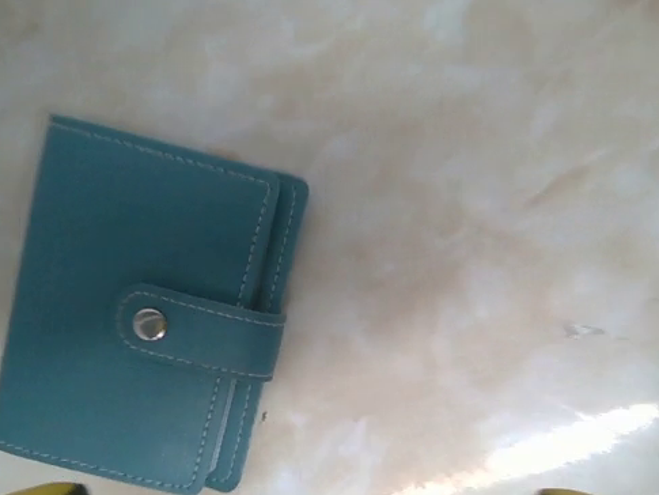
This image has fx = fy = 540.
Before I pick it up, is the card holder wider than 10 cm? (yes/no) no
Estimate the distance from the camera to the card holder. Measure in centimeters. 15.7 cm
